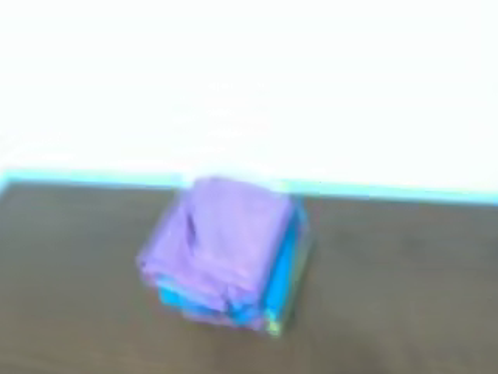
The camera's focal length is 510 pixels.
A grasp on the purple cloth at pixel (210, 253) requires a jaw opening of about 11.6 cm.
The distance between the camera and the purple cloth at pixel (210, 253) comes out to 46.6 cm.
